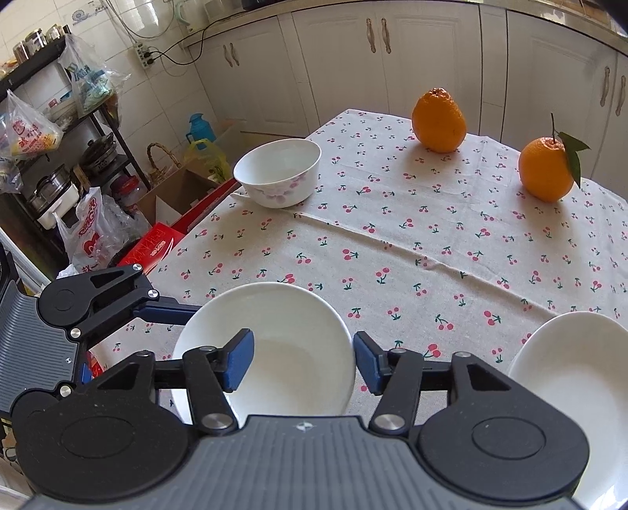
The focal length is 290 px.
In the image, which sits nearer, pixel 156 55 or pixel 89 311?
pixel 89 311

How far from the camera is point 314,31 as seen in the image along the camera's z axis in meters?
0.885

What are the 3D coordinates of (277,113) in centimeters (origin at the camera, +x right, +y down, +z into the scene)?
(-14.1, -83.0, 139.8)

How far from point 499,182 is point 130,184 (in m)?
1.478

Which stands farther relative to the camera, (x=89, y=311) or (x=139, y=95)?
(x=139, y=95)

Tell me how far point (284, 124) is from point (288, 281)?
1402mm

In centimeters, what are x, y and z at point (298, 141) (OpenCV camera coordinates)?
(-0.7, -16.8, 35.9)

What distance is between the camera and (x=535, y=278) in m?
0.220

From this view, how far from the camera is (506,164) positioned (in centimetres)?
32.8

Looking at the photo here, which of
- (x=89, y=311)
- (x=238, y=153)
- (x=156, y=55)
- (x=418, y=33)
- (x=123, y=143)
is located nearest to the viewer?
(x=89, y=311)

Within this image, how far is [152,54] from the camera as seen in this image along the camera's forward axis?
1135 mm

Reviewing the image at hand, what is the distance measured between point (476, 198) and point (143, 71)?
1.769 metres

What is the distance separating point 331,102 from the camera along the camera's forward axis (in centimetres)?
115.2

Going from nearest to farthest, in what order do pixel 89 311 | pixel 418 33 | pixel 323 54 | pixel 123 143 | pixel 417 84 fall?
pixel 89 311 → pixel 418 33 → pixel 417 84 → pixel 323 54 → pixel 123 143

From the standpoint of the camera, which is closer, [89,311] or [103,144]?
[89,311]

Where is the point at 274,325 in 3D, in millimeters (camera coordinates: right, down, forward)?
(-17, 33, 169)

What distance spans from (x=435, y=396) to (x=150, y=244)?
0.654 meters

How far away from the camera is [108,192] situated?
127.1 centimetres

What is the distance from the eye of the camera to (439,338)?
0.214 m

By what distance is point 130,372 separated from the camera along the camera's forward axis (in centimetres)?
7.7

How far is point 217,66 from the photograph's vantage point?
1.334 m

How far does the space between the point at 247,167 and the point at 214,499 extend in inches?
14.58

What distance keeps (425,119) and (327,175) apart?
0.160 m
